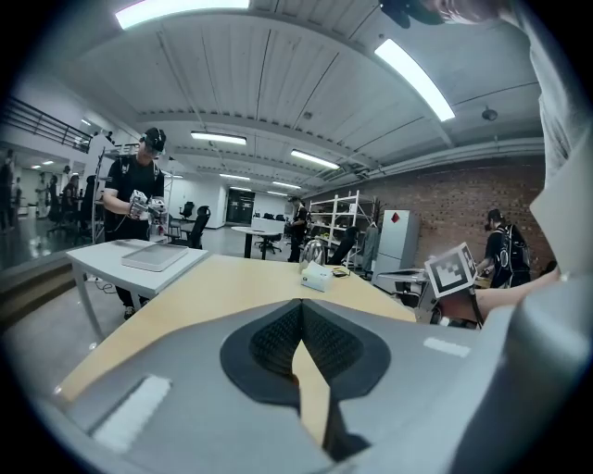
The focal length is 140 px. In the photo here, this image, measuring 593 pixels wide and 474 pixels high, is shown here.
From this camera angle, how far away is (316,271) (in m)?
0.67

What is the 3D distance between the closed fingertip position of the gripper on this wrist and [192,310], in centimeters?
45.3

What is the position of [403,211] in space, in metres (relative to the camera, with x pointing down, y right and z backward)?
(-0.363, 1.803, -2.079)

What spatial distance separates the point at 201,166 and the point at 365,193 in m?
5.96

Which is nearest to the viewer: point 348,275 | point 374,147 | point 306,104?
point 348,275

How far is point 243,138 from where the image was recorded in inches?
91.15

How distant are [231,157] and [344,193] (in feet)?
12.60

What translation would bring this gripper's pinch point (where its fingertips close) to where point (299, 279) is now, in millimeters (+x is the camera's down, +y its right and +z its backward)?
(204, -4, -638)

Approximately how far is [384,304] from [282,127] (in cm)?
303.4

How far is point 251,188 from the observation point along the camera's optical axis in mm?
5072

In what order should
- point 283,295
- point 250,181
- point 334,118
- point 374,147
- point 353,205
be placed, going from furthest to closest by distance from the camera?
point 250,181
point 353,205
point 374,147
point 334,118
point 283,295

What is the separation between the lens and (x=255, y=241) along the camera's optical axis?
5.11 metres

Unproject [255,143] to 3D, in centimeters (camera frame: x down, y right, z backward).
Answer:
(-226.4, -110.1, -309.9)

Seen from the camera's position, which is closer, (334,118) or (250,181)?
(334,118)

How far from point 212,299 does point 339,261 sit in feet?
4.88

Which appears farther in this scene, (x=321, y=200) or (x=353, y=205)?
(x=321, y=200)

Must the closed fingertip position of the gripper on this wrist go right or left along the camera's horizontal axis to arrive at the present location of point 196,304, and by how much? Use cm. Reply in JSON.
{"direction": "left", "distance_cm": 34.8}

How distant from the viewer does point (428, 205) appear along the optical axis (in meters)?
2.08

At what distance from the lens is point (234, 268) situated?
0.75 metres

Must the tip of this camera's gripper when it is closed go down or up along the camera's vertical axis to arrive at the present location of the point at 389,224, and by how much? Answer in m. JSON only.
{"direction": "up", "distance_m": 0.202}

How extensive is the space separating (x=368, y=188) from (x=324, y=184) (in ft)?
6.19

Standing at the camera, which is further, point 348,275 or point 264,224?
point 264,224

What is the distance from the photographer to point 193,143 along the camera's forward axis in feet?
9.89

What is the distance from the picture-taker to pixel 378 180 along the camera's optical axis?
3.31 metres

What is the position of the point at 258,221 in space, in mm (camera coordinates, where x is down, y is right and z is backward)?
(-215, -787, -2693)

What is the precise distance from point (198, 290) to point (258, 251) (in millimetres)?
3656

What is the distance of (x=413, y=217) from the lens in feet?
6.79
